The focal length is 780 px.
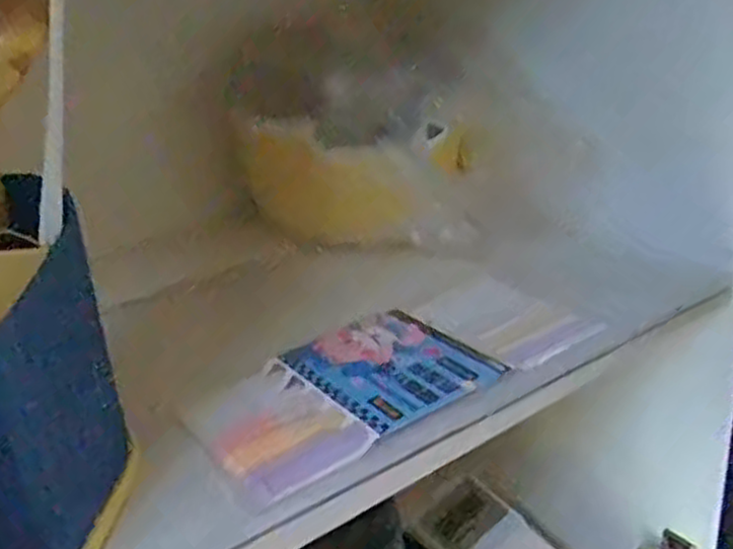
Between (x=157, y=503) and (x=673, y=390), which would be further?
(x=673, y=390)

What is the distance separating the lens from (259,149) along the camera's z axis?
58.6cm

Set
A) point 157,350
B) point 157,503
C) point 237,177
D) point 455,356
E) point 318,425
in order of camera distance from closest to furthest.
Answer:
1. point 157,503
2. point 318,425
3. point 455,356
4. point 237,177
5. point 157,350

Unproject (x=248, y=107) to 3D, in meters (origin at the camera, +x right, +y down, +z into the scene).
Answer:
(-0.088, -0.125, 0.577)

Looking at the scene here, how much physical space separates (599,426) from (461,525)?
0.15 metres

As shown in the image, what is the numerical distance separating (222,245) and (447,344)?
0.829ft

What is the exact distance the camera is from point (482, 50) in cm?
50.1

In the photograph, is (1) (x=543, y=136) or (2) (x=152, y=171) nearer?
(1) (x=543, y=136)

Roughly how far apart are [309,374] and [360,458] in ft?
0.25

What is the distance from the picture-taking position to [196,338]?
66.7cm

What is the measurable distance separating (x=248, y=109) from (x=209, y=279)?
0.15 meters

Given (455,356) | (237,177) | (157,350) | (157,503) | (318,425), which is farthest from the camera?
(157,350)

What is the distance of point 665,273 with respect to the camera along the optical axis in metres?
0.58

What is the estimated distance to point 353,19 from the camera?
47.7cm

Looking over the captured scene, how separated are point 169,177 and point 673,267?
1.284 ft

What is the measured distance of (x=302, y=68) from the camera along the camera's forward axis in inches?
20.89

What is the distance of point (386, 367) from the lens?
1.439ft

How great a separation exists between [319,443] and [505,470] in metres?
0.36

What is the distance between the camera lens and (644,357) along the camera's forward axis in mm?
639

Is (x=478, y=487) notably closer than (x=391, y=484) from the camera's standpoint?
No

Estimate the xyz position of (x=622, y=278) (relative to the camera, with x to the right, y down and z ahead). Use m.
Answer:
(0.193, 0.003, 0.601)

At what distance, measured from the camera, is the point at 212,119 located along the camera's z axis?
596 mm

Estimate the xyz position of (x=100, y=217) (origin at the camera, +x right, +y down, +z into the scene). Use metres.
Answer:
(-0.224, -0.048, 0.643)
